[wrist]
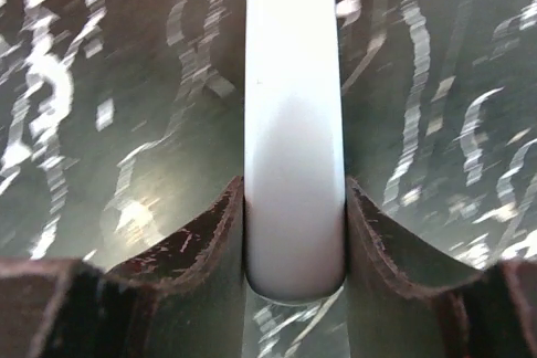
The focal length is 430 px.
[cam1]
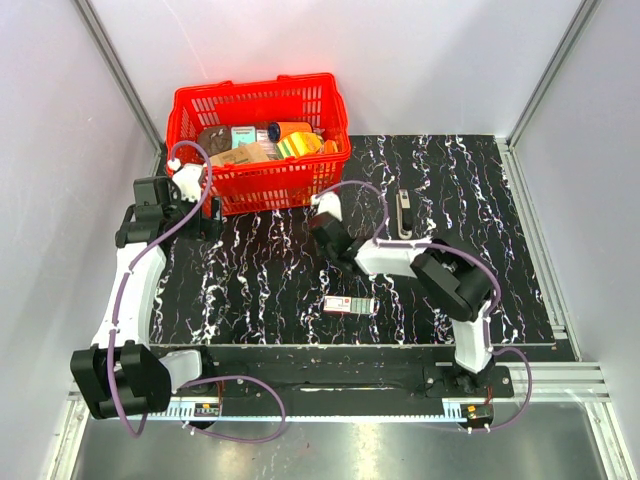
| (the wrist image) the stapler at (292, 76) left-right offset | Left by 1 millimeter |
